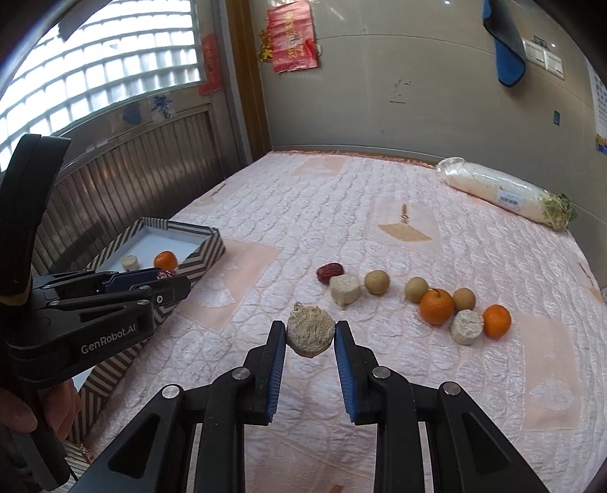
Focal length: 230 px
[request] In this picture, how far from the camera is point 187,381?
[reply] Approximately 17.2 centimeters
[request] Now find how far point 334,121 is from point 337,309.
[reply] Approximately 69.1 centimeters
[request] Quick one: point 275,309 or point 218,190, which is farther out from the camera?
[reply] Point 218,190
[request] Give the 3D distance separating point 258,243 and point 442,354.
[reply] Approximately 25.2 centimeters
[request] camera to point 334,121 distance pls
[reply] Approximately 65.8 centimeters
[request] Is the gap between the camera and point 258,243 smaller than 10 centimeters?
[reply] No
